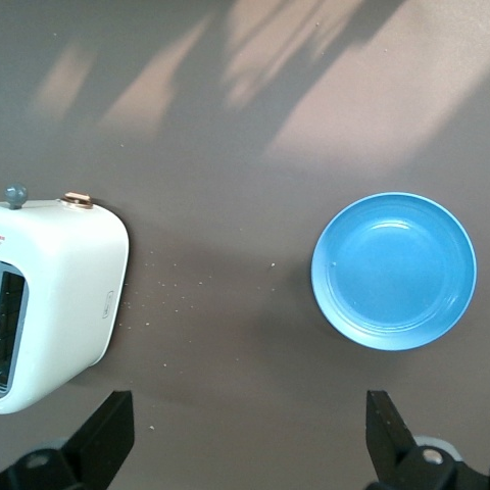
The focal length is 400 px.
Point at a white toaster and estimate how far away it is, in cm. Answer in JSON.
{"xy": [35, 267], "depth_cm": 38.7}
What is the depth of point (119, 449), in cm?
13.9
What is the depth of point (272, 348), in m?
0.54
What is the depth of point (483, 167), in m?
0.48
